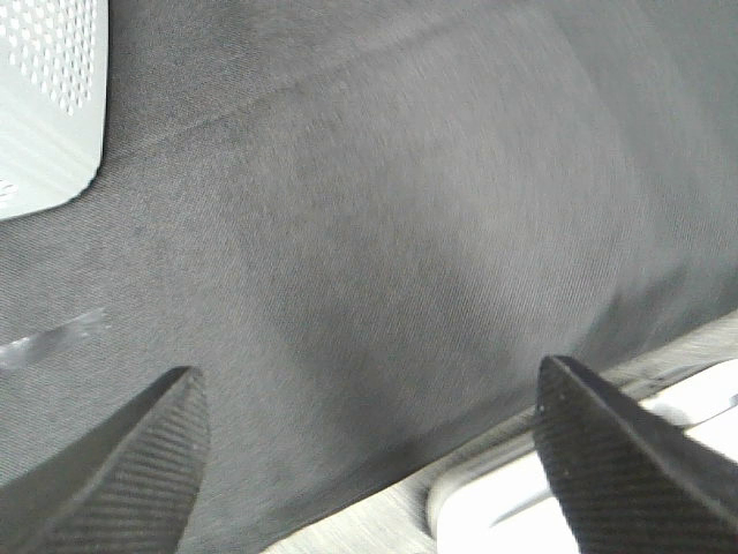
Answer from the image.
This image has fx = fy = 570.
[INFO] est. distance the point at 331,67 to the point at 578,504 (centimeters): 36.5
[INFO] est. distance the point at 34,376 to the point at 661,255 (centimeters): 41.9
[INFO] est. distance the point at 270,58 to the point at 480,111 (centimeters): 15.7
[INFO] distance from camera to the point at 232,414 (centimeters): 36.4
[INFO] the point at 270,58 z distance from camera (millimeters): 416
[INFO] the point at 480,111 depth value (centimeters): 40.6
